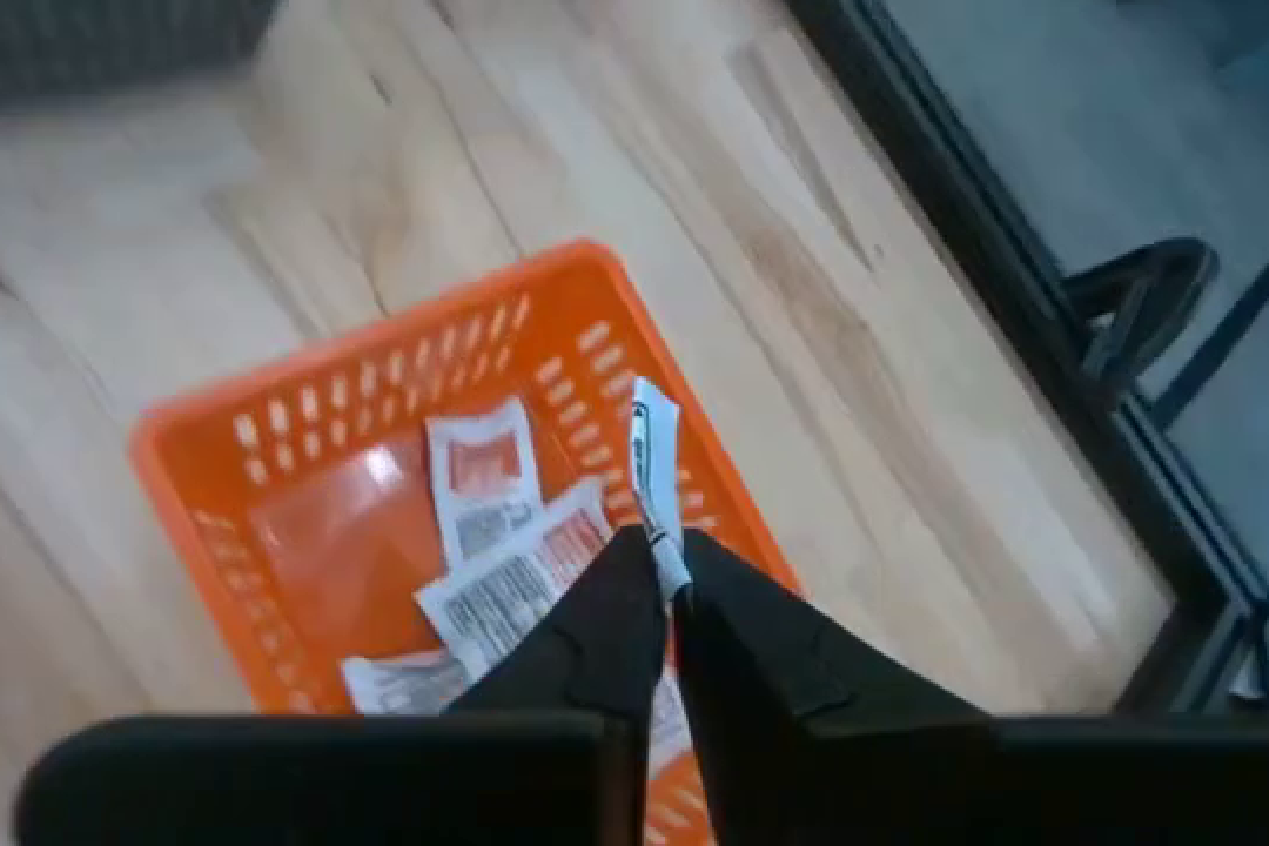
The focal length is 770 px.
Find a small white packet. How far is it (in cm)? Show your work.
Pixel: (482, 461)
Opposite edges: (472, 417), (496, 542)
Apparent size = √((496 - 472)² + (542 - 417)²) = 127 px
Actual size ≈ 3.5 cm
Depth = focal length · actual size / apparent size = 770 · 3.5 / 127 = 21.2 cm
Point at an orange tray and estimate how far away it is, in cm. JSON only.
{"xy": [278, 457], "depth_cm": 17.1}
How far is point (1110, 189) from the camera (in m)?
1.871
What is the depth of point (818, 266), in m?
0.286
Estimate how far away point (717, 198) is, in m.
0.276
